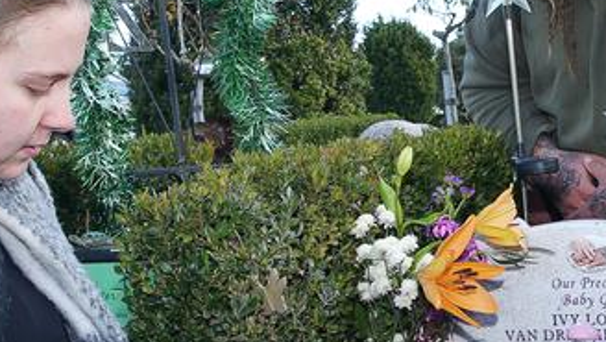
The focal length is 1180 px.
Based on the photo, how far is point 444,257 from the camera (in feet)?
12.5

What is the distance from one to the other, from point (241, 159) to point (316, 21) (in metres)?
14.0

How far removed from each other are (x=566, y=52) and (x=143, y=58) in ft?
30.7

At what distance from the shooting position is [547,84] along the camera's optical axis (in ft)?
16.0

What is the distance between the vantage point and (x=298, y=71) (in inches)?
669

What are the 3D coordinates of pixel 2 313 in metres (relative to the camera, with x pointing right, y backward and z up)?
(-0.56, -2.21, -0.26)

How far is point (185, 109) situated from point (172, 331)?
9744 millimetres

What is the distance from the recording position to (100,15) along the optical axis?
604 cm

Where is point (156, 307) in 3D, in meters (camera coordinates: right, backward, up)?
(-0.44, -3.53, -0.41)

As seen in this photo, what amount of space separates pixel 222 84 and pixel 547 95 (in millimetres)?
1863

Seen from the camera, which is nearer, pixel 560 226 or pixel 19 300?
pixel 19 300

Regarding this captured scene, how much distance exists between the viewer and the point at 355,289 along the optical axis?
12.6 ft

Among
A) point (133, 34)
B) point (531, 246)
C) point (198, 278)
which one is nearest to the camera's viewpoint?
point (198, 278)

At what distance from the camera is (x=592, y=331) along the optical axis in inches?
150

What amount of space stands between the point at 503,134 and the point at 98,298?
2.98 m

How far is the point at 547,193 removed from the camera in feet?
15.5

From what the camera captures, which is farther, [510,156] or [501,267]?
[510,156]

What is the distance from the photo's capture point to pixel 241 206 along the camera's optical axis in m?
3.44

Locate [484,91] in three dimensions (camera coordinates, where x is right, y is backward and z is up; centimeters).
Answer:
(82, -528, 36)

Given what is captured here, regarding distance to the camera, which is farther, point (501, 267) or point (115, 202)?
point (115, 202)

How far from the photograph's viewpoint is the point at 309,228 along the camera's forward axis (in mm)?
3677

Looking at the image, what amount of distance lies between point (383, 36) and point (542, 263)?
17469 mm

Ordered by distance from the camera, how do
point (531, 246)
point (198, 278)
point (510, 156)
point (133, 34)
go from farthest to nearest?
point (133, 34) > point (510, 156) > point (531, 246) > point (198, 278)
